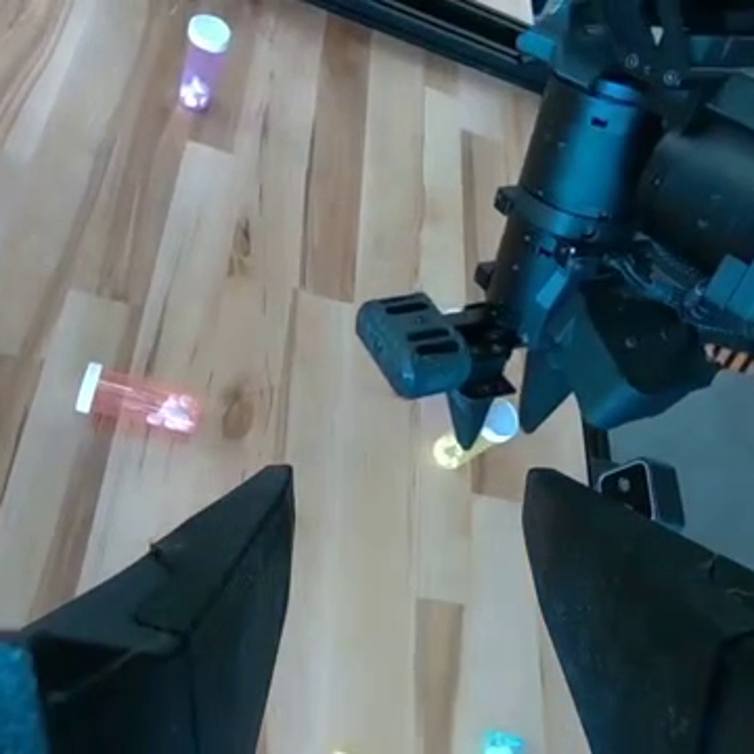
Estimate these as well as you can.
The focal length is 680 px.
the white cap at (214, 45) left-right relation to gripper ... left
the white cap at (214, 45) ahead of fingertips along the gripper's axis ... 39.6 centimeters
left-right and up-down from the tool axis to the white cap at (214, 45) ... left 10.8 centimeters, up 11.3 centimeters
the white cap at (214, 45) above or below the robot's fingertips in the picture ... above
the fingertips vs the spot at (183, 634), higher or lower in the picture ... higher
